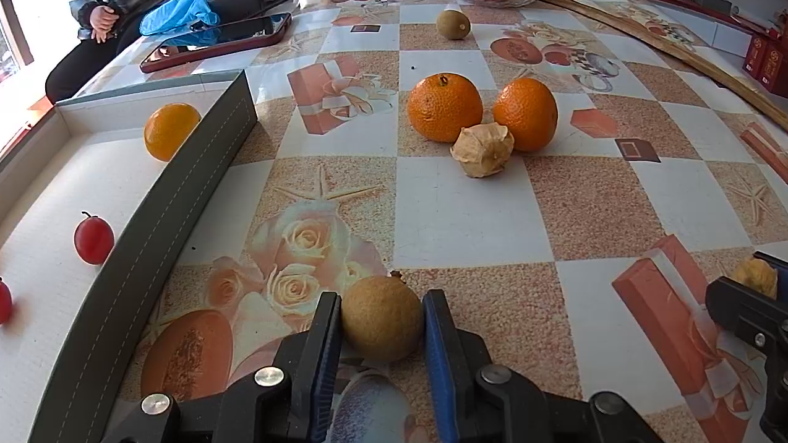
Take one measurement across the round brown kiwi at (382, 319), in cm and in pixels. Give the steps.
Physical span: about 2.7 cm
Opposite edges: (373, 276), (392, 363)
Span in pixels = sqrt((392 - 373)^2 + (363 - 276)^2) = 89 px
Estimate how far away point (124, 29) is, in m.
1.045
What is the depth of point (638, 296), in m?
0.121
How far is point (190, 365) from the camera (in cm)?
11.7
